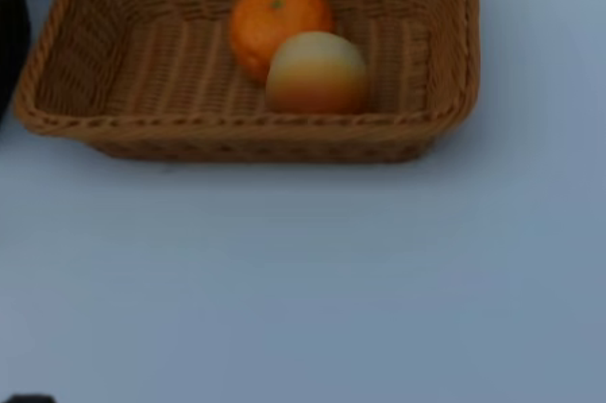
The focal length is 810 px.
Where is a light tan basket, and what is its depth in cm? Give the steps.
Location: (257, 136)
Opposite edges: (35, 44), (479, 44)
Size in the image = 479 − 35 = 444 px
True size ≈ 29.7 cm
Depth = focal length × true size ÷ size in the image = 810 × 29.7 ÷ 444 = 54.2 cm
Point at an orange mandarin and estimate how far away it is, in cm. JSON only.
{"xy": [280, 22], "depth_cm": 54.9}
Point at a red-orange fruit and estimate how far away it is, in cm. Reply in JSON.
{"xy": [316, 73], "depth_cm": 50.3}
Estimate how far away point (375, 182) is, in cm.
54.9
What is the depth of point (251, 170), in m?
0.567
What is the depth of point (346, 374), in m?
0.468
